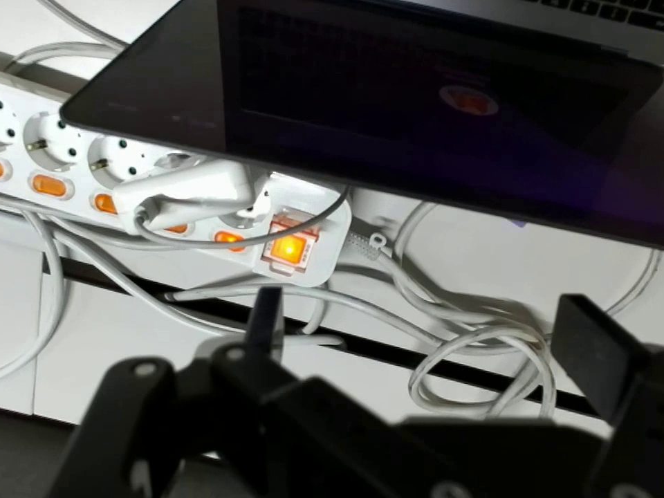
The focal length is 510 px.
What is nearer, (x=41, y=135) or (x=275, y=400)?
(x=275, y=400)

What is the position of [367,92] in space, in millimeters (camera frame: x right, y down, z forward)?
(16, -70, 227)

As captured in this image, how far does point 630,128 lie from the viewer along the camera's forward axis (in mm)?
249

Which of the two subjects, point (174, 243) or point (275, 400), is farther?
point (174, 243)

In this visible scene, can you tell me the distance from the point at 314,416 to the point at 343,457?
0.011 metres

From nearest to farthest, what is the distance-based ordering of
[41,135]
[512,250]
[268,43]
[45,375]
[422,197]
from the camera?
[422,197] → [268,43] → [41,135] → [512,250] → [45,375]

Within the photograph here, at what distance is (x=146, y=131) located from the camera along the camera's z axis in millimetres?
170

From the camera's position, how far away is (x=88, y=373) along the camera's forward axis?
0.473m

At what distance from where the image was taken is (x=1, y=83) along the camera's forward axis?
32.1 centimetres

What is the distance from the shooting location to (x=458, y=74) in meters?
0.263

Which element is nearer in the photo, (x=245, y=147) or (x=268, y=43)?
(x=245, y=147)

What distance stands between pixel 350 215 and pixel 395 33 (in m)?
0.122

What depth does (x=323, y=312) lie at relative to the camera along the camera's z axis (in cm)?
41.9

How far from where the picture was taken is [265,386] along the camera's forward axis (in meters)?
0.102

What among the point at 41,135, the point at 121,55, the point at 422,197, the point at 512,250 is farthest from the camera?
the point at 512,250

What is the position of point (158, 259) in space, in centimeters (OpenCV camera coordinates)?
(-14.2, 0.8, 41.3)

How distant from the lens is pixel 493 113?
23.3 centimetres

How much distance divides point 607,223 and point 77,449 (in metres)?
0.176

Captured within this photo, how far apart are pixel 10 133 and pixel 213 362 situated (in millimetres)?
316

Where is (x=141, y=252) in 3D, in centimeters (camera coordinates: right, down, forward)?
(-15.5, 0.3, 41.2)

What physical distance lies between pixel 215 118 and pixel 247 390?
0.378ft

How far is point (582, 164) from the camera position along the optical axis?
0.210m

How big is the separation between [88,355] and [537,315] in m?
0.399
